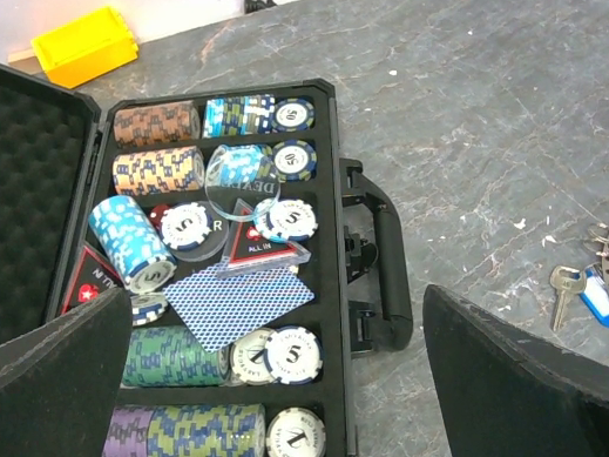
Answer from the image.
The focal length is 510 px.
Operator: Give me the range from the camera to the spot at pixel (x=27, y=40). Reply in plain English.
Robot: The depth of the spot at pixel (x=27, y=40) is 568 mm.
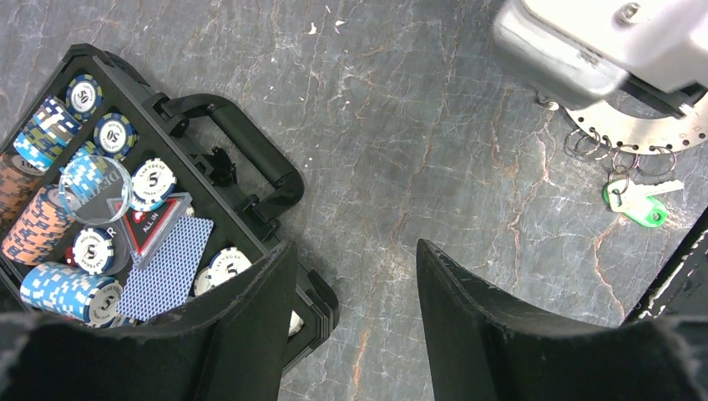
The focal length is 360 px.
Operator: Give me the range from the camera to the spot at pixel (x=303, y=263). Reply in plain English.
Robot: The depth of the spot at pixel (x=303, y=263) is 312 mm.
